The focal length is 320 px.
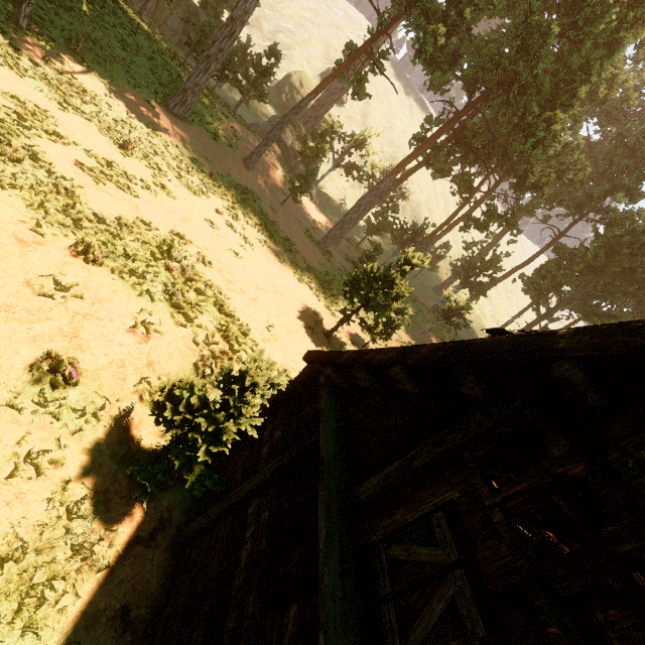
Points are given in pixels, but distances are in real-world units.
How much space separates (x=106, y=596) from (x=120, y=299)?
530 cm

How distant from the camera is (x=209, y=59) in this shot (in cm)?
1731

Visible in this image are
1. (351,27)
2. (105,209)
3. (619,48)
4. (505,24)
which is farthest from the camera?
(351,27)

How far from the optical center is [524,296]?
258 feet

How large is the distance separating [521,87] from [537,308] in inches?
1093

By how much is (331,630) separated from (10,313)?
671 cm

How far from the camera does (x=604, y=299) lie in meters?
37.1

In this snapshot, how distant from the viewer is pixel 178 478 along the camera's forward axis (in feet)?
21.1

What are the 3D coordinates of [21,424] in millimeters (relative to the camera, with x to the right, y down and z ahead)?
(-4584, 1559, 4914)

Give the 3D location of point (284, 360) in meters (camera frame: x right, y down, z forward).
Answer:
(-1.36, 1.36, 11.57)

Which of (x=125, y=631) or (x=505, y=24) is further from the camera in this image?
(x=505, y=24)

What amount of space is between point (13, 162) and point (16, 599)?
8947 millimetres

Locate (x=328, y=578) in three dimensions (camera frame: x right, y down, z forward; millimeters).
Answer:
(53, 2434, 3061)

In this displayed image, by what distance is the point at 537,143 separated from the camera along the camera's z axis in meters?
20.6

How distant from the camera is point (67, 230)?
7496 mm

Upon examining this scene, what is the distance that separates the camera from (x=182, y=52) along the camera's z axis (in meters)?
29.5

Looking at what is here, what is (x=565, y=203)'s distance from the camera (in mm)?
31062

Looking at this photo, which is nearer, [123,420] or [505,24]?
[123,420]

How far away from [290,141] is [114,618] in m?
35.3

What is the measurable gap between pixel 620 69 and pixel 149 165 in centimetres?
3261

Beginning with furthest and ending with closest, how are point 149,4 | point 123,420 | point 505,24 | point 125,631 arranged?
point 149,4, point 505,24, point 123,420, point 125,631

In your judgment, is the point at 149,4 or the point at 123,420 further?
the point at 149,4

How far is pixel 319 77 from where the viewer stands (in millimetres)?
51812
